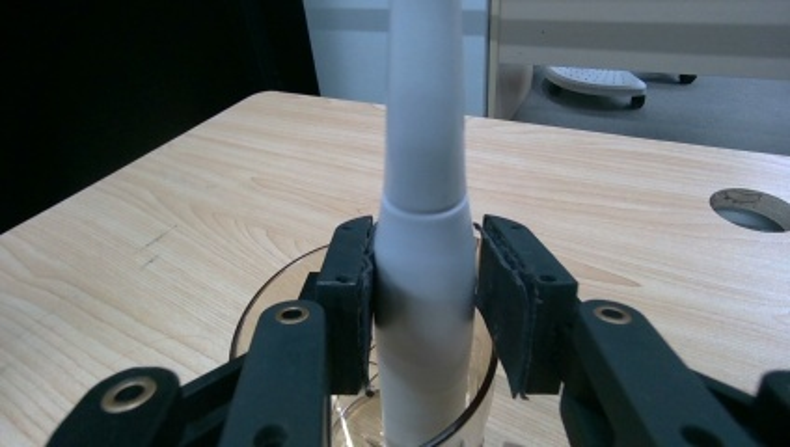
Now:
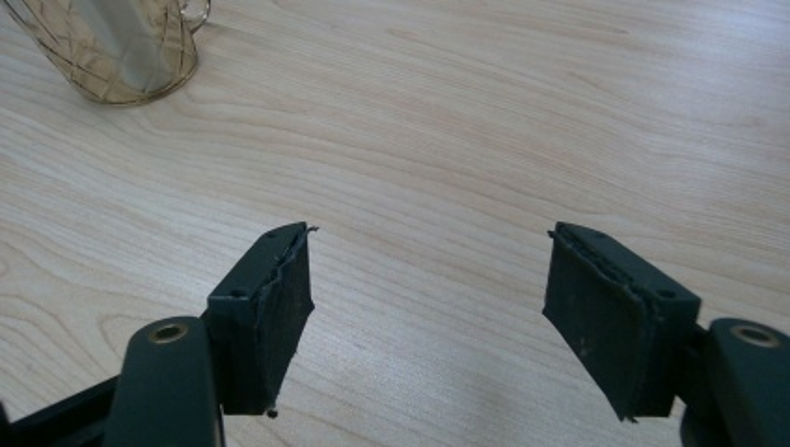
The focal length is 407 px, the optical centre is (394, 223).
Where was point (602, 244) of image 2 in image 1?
on the gripper
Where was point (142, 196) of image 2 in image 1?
out of view
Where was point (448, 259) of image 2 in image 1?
out of view
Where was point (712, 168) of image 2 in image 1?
out of view
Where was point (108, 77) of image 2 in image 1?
out of view
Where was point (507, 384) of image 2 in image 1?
out of view
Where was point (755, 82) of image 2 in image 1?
out of view
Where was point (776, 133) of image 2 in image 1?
out of view
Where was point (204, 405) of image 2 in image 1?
on the gripper
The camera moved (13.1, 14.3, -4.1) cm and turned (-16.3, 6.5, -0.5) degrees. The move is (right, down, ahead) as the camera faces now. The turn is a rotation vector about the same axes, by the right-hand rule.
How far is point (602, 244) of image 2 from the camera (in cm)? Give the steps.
Match in image 1: it moves with the camera, so can't triangulate
Depth by eye ≈ 8.7 cm
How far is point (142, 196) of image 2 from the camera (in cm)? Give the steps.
Match in image 1: out of view, so can't triangulate
Depth by eye ≈ 18.9 cm
